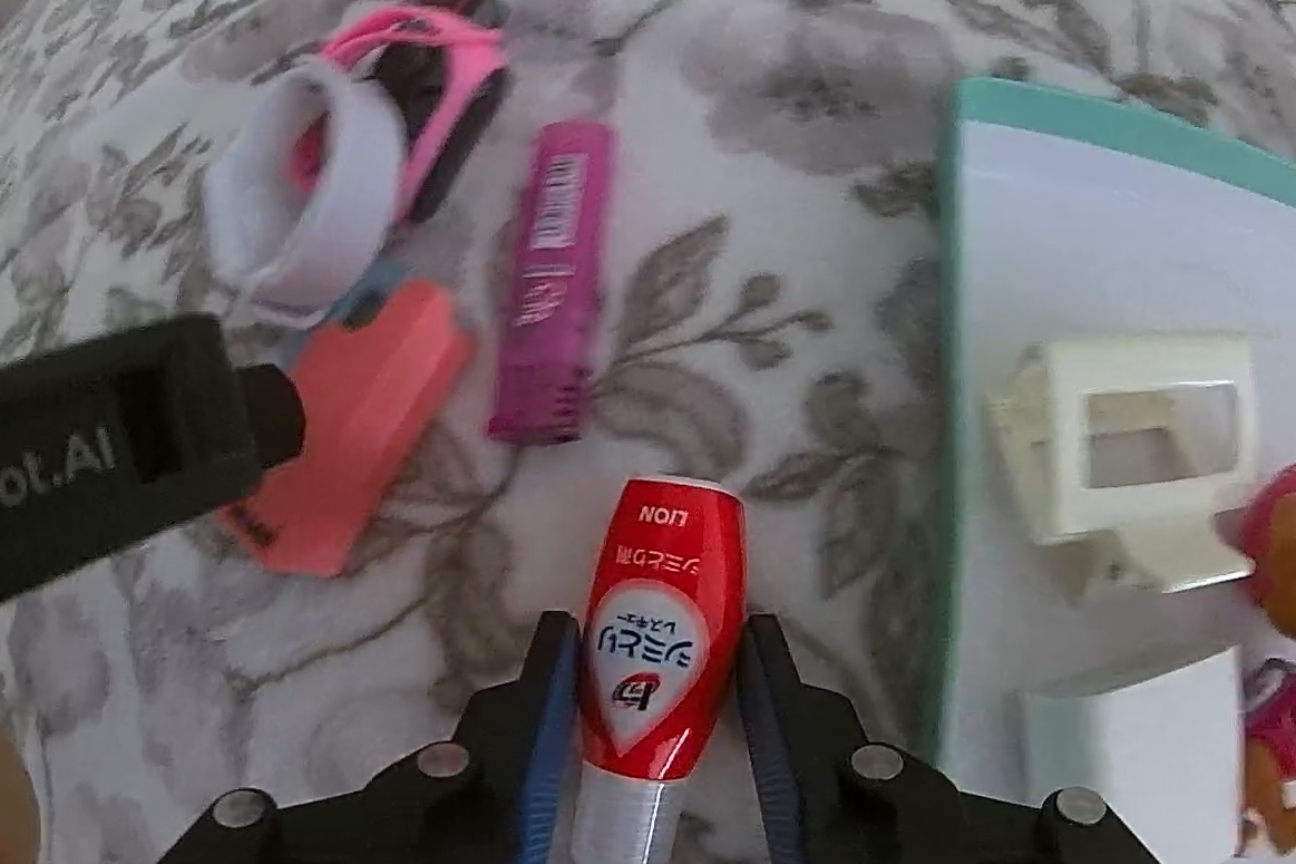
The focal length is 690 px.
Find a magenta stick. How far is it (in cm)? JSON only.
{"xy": [554, 285], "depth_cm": 14.1}
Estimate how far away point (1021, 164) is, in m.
0.135
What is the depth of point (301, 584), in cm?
14.4
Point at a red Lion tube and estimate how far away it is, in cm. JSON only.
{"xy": [660, 648], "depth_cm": 10.8}
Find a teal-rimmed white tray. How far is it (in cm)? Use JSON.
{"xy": [963, 381], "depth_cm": 10.5}
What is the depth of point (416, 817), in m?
0.067
